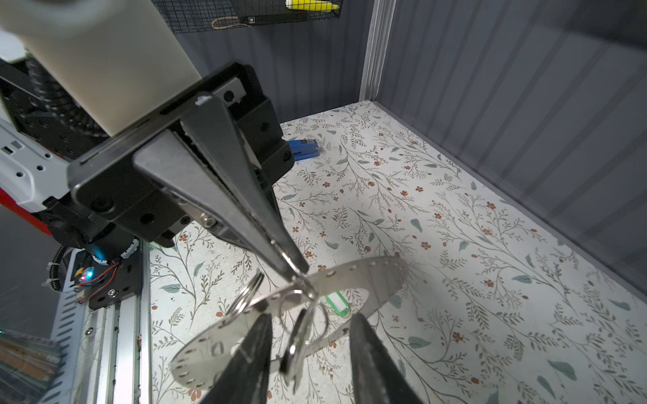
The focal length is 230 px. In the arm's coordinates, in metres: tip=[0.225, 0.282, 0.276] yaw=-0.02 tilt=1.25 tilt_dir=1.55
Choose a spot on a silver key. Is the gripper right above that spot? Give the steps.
Silver key: pixel (297, 346)
Going straight down, the gripper lands at: (309, 326)
Error right in the picture ≈ -0.004 m
Error up in the picture ≈ -0.009 m
Picture right, in the arm's axes = (cos(yaw), sin(yaw)) = (cos(-0.02), sin(-0.02)) = (1.000, -0.020)
Picture up, in the arm's axes = (-sin(yaw), cos(yaw)) = (0.020, 1.000)
Move = error right × picture right + error up × picture up = -0.004 × (1.000, -0.020) + (-0.009) × (0.020, 1.000) = (-0.004, -0.009) m
Goal = tip + move = (0.225, 0.282) + (-0.004, -0.009) = (0.221, 0.273) m
Distance to move = √((-0.004)² + (-0.009)²) = 0.010 m
Lined up (within 0.02 m)? 0.010 < 0.02, so yes
